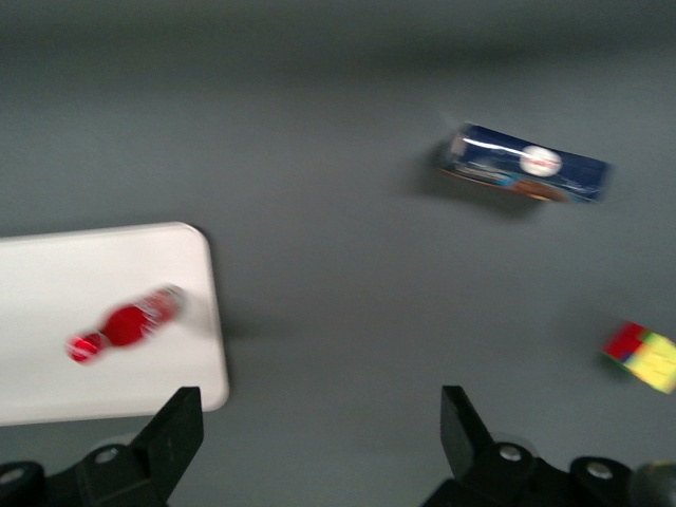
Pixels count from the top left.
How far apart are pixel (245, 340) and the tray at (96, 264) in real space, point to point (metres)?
They're about 0.234 metres apart.
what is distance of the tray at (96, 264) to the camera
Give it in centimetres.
Its depth is about 56.6 centimetres.
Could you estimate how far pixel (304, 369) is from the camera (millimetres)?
Roughly 580 millimetres.
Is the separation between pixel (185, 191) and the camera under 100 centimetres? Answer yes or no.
yes
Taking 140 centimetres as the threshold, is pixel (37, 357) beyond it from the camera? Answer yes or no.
no
